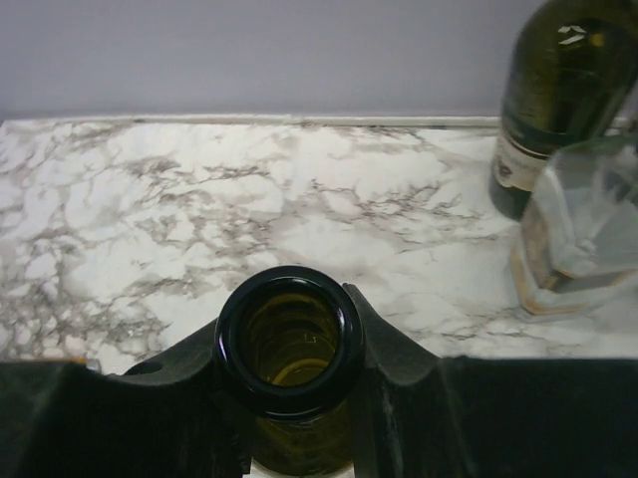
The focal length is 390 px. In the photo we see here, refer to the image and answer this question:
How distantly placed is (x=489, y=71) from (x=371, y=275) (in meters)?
0.243

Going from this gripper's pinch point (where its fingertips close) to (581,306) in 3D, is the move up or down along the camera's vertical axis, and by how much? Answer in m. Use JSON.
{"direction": "down", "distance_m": 0.028}

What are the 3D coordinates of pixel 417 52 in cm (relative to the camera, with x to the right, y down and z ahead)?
(9.7, -19.4, 39.6)

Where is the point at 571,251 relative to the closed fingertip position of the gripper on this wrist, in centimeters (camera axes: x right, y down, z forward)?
(13.7, -1.4, 5.4)

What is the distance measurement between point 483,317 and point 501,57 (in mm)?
253

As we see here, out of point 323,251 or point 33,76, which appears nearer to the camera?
point 323,251

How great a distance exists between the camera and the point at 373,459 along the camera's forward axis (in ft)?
0.232

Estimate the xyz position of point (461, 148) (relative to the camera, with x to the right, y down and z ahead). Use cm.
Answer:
(15.7, -10.5, 43.9)

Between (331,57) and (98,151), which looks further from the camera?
(98,151)

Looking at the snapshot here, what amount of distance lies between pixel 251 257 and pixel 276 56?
234 millimetres

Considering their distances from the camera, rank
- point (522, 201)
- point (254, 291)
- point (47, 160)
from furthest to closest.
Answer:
point (47, 160)
point (522, 201)
point (254, 291)

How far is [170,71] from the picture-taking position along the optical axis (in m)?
0.513

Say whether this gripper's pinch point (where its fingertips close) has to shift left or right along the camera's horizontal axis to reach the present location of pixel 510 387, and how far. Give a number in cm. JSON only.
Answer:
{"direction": "right", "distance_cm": 2.2}

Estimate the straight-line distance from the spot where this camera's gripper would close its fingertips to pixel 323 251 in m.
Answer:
0.290

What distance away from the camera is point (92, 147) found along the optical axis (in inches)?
24.40

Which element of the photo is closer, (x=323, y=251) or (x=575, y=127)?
(x=575, y=127)

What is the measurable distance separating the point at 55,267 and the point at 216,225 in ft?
0.840

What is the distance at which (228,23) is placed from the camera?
0.416m

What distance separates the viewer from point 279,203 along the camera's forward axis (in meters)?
0.479

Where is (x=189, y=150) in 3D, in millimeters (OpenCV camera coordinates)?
(-188, -130, 556)

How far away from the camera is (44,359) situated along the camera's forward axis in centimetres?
49.0

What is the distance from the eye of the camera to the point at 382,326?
3.94 inches

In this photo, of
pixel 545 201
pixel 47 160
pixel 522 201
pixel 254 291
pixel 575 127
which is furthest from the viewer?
pixel 47 160

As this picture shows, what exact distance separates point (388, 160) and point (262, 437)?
39.1 cm

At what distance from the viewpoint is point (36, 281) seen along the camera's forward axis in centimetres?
54.7

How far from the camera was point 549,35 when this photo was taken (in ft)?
0.736

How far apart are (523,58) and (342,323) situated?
23.6cm
